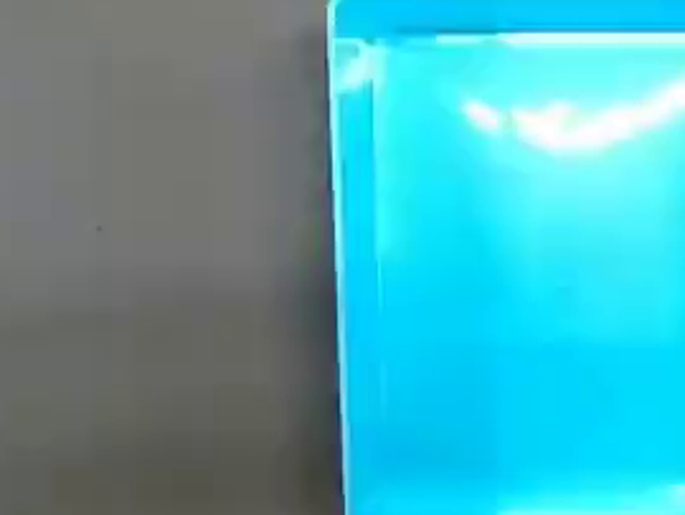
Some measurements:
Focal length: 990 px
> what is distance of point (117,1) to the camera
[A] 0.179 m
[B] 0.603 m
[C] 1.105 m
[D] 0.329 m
[B]
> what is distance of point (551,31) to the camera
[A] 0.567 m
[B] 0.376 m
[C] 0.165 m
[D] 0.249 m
[A]
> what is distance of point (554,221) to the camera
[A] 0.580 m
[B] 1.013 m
[A]
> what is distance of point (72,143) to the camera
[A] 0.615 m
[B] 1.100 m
[A]
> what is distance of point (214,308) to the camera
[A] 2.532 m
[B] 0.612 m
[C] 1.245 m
[B]
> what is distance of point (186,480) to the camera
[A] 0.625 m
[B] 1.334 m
[A]
